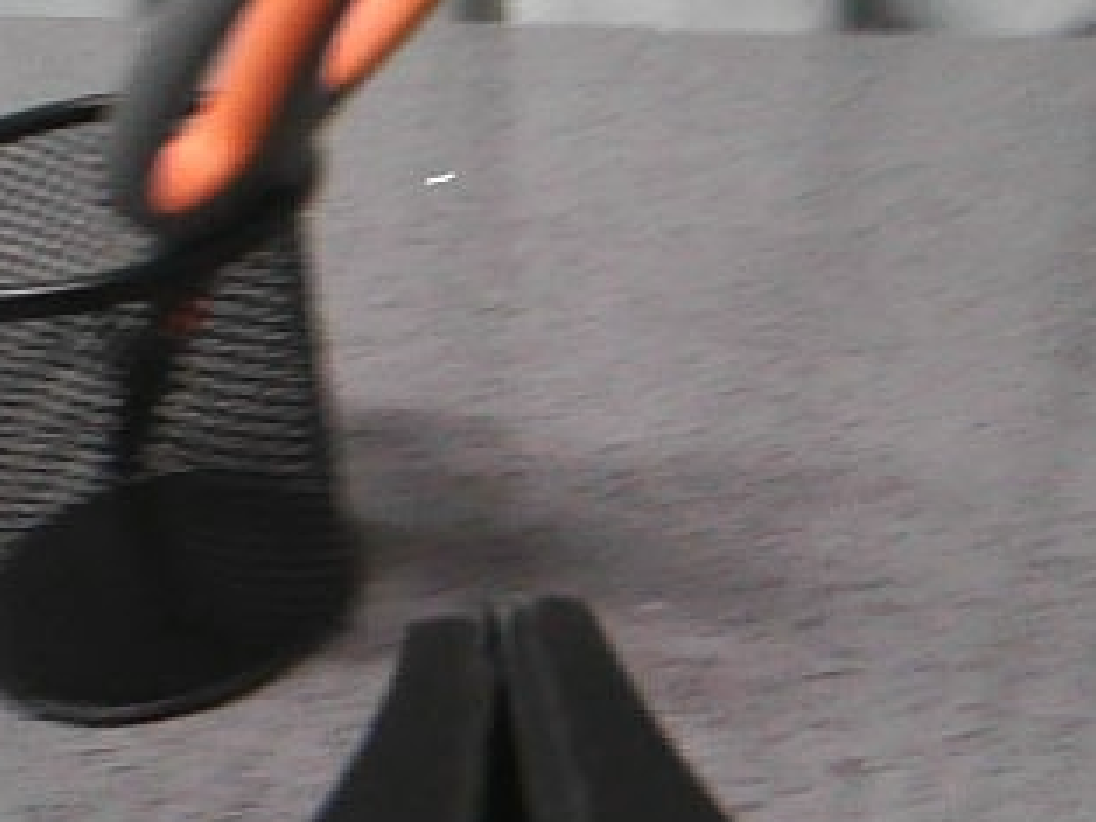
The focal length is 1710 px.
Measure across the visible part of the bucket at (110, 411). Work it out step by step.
Physical size ≈ 12.6 cm
Opposite edges: (39, 108), (230, 697)
Size in pixels = √((230 − 39)² + (697 − 108)²) = 619 px
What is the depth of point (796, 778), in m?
0.300
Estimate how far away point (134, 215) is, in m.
0.271
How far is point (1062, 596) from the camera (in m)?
0.337
